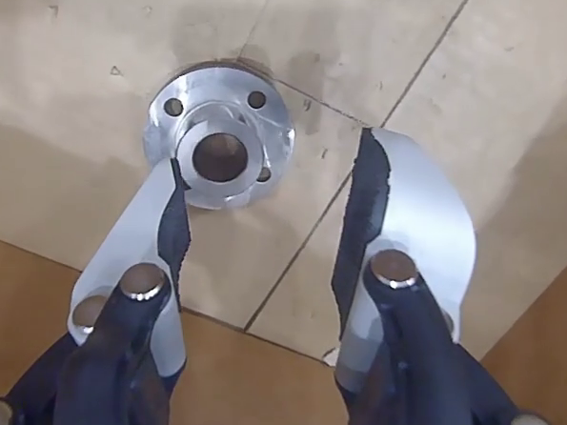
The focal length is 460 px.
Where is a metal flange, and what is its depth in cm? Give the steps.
Location: (221, 149)
Edges: (170, 82), (274, 186)
Size in pixels = sqrt((274 - 170)**2 + (186 - 82)**2) = 147 px
Physical size ~ 5.3 cm
Depth = focal length * physical size / size in pixels = 460 * 5.3 / 147 = 16.6 cm
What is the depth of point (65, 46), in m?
0.16
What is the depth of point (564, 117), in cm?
17.8
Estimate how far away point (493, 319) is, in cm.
21.6
